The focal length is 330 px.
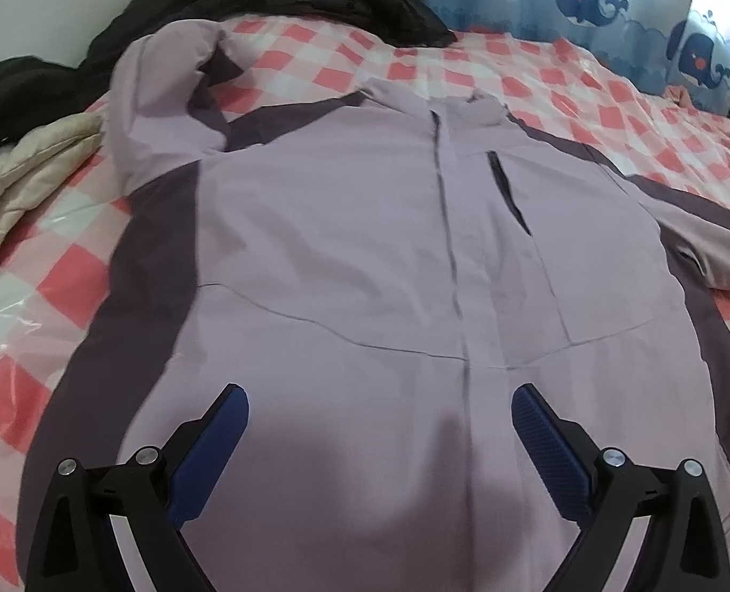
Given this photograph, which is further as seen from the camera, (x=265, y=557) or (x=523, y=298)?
(x=523, y=298)

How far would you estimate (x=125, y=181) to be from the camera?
0.219 meters

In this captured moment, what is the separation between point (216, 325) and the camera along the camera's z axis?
18.1cm

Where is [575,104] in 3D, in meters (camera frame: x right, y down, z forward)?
(0.382, -0.355, 0.442)

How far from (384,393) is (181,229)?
179 millimetres

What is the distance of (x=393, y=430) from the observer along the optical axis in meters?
0.158

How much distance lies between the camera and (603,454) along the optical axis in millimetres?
62

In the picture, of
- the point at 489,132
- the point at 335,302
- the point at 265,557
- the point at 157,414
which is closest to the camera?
the point at 265,557

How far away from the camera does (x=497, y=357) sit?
182 mm

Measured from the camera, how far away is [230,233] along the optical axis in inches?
8.32

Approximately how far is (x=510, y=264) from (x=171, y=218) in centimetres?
25.3

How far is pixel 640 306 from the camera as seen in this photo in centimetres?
19.2

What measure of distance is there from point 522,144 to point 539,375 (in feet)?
0.998

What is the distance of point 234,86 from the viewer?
39.0 cm

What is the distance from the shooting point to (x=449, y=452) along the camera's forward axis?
0.150 m

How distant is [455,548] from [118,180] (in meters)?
0.357

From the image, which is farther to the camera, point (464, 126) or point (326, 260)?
point (464, 126)

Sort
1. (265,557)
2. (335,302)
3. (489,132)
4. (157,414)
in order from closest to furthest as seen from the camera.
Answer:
(265,557)
(157,414)
(335,302)
(489,132)

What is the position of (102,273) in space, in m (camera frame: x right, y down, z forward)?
(-0.215, -0.018, 0.208)

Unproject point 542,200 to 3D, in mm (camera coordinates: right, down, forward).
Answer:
(168, -91, 274)

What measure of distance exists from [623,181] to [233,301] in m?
0.456

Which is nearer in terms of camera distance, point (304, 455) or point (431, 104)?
point (304, 455)

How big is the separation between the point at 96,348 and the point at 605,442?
0.333 meters
